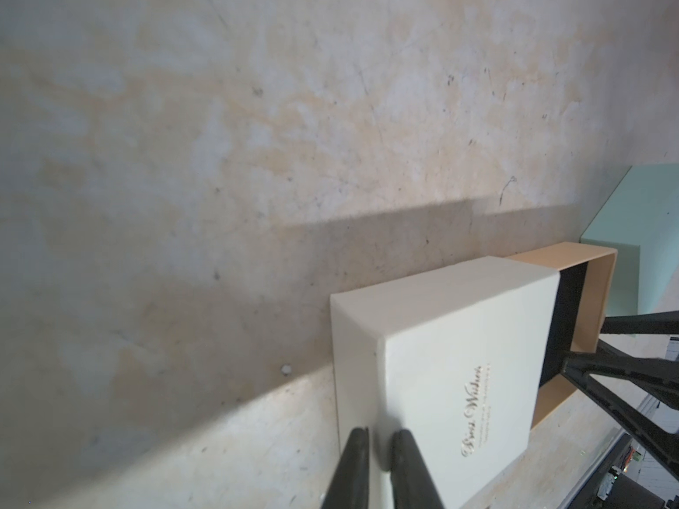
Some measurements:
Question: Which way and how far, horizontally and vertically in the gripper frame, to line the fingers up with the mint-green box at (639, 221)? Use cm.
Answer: 18.0 cm right, 2.7 cm up.

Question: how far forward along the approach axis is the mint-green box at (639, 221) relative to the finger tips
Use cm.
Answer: Approx. 12.7 cm.

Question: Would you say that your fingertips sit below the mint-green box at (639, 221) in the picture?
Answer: Yes.

